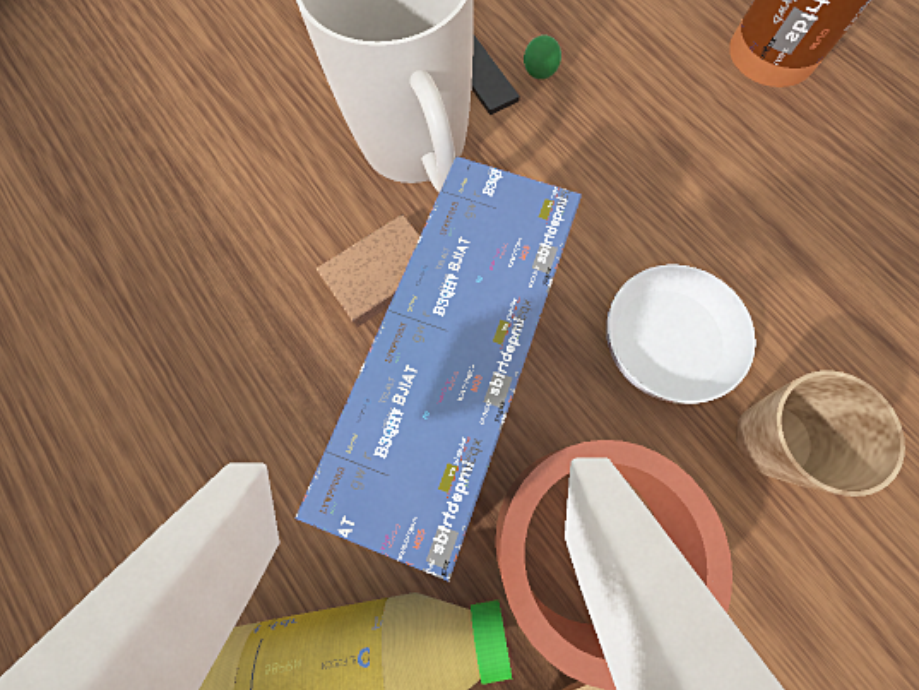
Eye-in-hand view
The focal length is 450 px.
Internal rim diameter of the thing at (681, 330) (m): 0.08
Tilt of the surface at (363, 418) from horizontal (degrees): 0
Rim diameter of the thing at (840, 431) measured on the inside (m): 0.05
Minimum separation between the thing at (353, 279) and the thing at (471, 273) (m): 0.01
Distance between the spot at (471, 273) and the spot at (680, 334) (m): 0.15
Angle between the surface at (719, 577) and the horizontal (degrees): 0
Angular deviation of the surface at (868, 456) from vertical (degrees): 8
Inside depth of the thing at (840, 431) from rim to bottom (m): 0.05
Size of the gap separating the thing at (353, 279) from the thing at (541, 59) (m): 0.14
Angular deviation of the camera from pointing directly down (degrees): 17
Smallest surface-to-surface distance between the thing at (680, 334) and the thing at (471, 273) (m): 0.04
